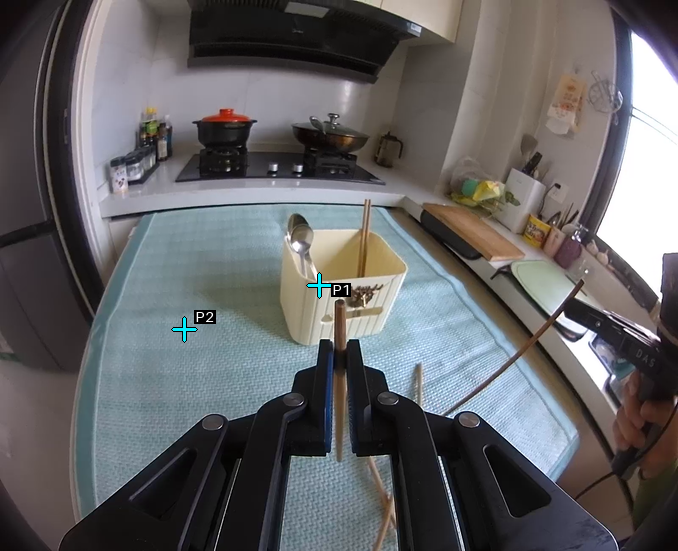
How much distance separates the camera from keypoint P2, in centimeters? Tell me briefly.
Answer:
Keypoint P2 sits about 35.8 centimeters away.
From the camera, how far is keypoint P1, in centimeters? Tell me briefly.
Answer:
Depth: 31.6 centimeters.
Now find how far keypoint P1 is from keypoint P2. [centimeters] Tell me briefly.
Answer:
Close to 23.4 centimeters.
